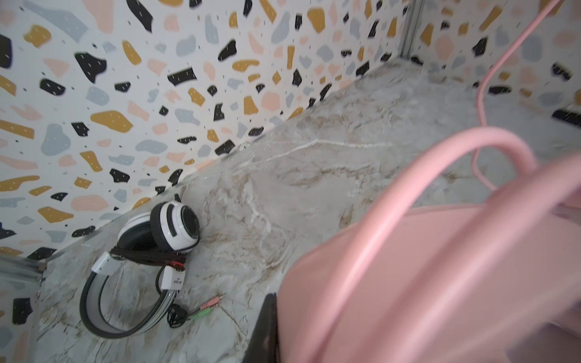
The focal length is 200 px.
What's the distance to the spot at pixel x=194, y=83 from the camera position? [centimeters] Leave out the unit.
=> 44.0
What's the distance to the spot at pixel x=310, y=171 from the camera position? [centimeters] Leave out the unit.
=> 48.2
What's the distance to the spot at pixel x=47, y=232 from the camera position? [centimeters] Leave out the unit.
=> 46.5
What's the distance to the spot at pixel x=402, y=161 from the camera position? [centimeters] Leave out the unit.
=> 45.0
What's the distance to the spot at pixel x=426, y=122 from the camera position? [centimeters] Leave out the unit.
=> 49.7
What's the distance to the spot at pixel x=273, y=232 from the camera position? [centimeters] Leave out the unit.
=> 41.5
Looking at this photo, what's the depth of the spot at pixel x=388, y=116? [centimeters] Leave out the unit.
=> 53.1
